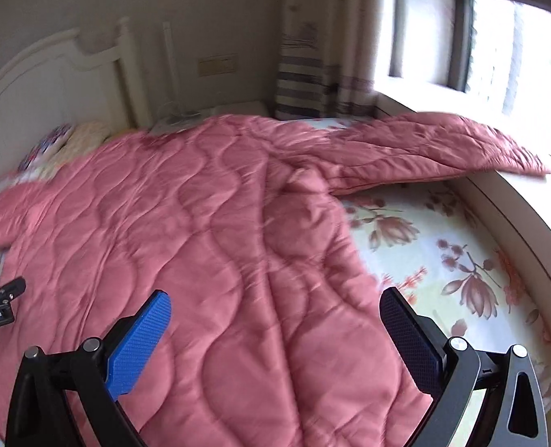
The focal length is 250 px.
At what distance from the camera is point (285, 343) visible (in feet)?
0.55

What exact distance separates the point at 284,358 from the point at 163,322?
9.7 cm

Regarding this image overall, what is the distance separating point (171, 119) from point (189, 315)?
117.9 cm

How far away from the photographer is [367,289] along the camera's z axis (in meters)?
0.19

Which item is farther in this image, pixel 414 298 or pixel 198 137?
pixel 198 137

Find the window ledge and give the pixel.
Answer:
[505,192]

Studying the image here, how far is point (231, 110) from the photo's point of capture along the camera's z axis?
107.3 cm

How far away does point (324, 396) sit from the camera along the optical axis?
5.30 inches

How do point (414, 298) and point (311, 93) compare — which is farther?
point (311, 93)

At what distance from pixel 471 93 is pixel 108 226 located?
109.5 cm

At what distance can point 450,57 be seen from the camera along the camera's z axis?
0.57 m

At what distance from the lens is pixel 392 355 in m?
0.15

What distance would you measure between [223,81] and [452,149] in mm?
1125

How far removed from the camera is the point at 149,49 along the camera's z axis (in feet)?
2.87

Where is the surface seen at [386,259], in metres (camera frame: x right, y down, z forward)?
(0.117, 0.038, 0.245)

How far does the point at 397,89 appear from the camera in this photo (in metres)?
0.52

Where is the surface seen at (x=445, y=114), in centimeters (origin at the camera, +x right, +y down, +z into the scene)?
(27.7, -17.7, 31.0)
